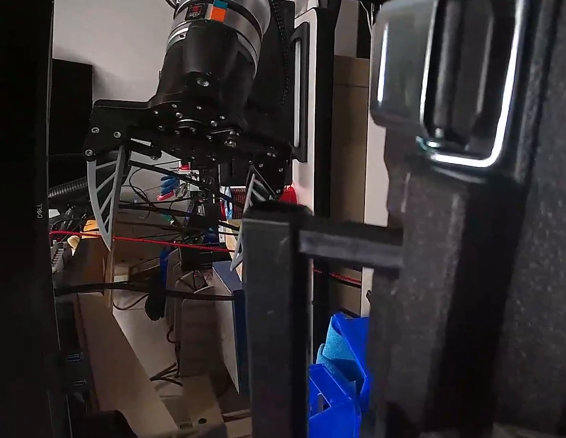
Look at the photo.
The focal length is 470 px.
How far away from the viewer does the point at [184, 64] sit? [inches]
About 12.9in.

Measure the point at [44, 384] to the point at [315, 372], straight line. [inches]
About 11.8in.

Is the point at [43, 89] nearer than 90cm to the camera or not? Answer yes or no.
Yes.

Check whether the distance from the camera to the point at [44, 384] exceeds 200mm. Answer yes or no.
Yes.

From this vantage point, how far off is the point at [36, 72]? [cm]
About 52.9cm.

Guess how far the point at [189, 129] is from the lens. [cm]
About 36.3cm.

